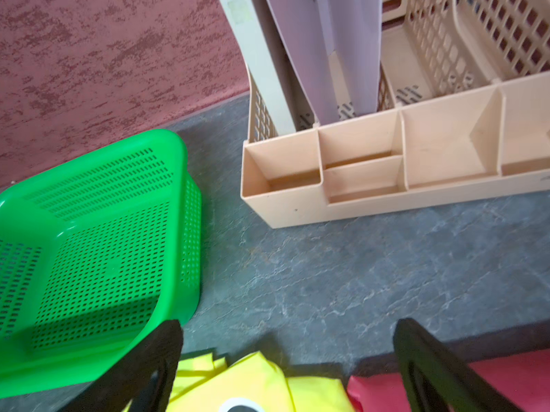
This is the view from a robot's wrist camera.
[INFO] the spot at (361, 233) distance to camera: 27.4 centimetres
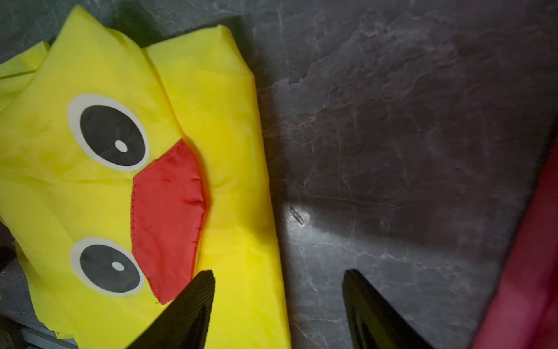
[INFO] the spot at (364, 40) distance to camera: 9.7 centimetres
